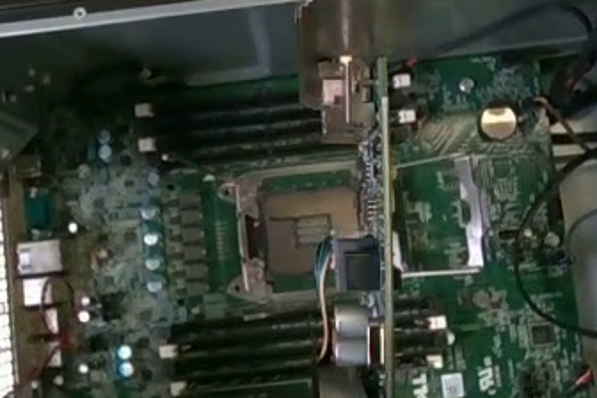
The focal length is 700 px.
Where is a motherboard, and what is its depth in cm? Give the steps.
Pixel: (196, 205)
Endpoints: (44, 315), (570, 285)
Apparent size = sqrt((570 - 44)^2 + (315 - 285)^2) = 527 px
Physical size ≈ 29.6 cm
Distance = focal length * physical size / apparent size = 700 * 29.6 / 527 = 39.3 cm
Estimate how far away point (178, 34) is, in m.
0.301
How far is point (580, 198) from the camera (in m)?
0.408
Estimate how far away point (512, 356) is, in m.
0.390
